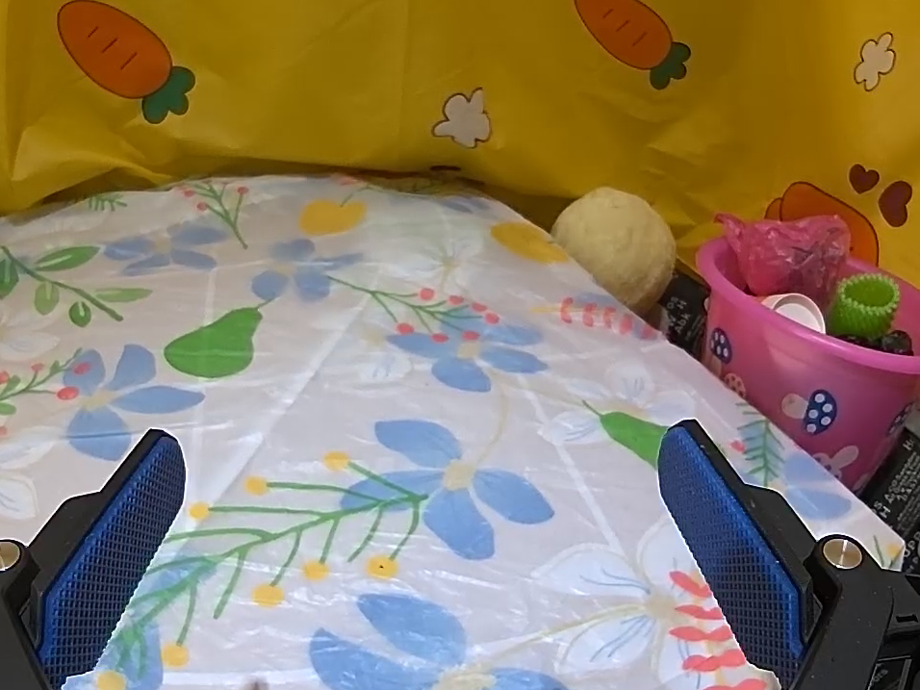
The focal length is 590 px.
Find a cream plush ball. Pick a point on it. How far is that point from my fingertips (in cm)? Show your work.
Where the fingertips would meet: at (420, 425), depth ≈ 13.1 cm
Cream plush ball: at (613, 234), depth ≈ 57.9 cm
Ahead = object depth - fingertip depth = 57.9 - 13.1 = 44.8 cm
Right of the fingertips ≈ 19.7 cm
Down from the fingertips ≈ -7.4 cm
Distance = √(ahead² + right² + down²) = √(44.8² + 19.7² + (-7.4)²) = 49.5 cm
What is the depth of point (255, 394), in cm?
33.1
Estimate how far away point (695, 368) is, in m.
0.395
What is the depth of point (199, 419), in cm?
30.4
